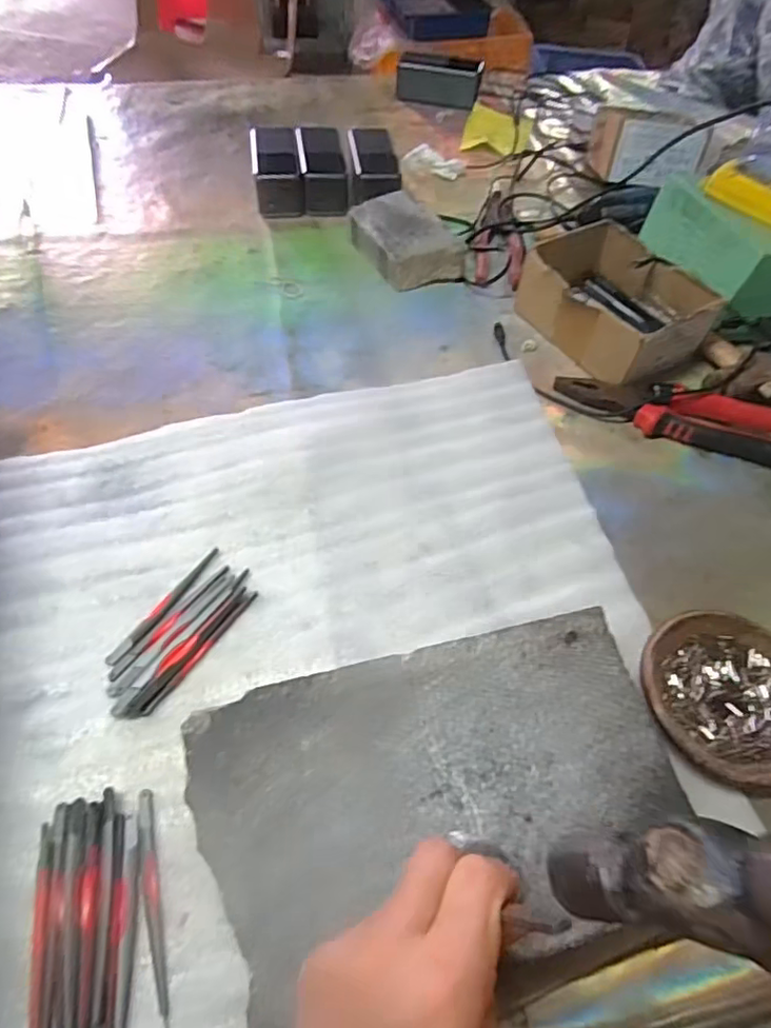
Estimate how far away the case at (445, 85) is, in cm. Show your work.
Endpoints: (395, 75), (480, 86)
Physical size ≈ 13.4 cm
Size in pixels = √((480 − 395)² + (86 − 75)²) = 86 px
Focal length ≈ 600 px
Depth = focal length × physical size ÷ size in pixels = 600 × 13.4 ÷ 86 = 93.5 cm
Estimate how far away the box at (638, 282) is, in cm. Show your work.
Endpoints: (531, 248), (690, 360)
Physical size ≈ 19.5 cm
Size in pixels = √((690 − 531)² + (360 − 248)²) = 194 px
Depth = focal length × physical size ÷ size in pixels = 600 × 19.5 ÷ 194 = 60.3 cm
